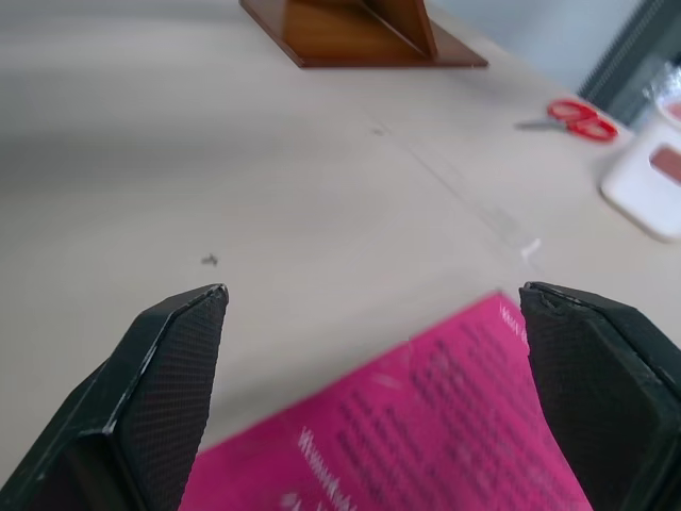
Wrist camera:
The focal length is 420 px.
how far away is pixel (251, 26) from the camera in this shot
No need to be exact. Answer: 46 cm
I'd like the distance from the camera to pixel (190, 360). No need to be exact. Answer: 8 cm
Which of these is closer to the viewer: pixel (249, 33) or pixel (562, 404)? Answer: pixel (562, 404)
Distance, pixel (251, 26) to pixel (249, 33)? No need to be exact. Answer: 2 cm
